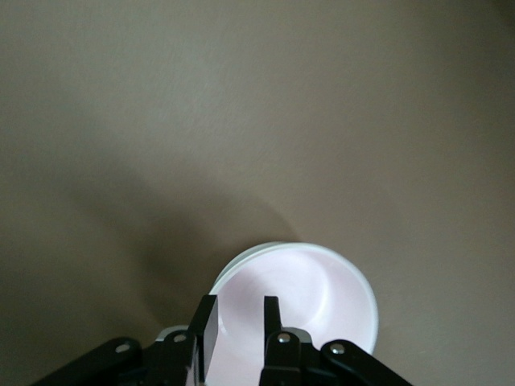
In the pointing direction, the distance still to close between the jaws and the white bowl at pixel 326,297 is 0.074 m.
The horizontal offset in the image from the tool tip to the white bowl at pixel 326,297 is 0.061 m right.
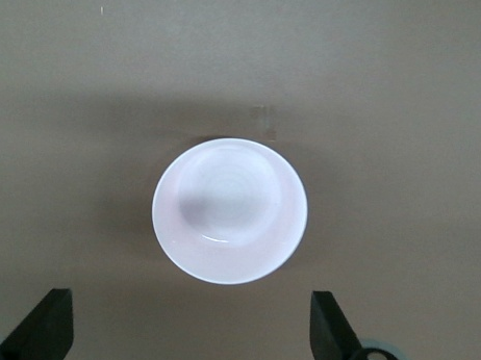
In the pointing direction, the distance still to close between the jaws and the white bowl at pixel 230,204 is 0.191 m.
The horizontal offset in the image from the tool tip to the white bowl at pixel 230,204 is 0.020 m right.
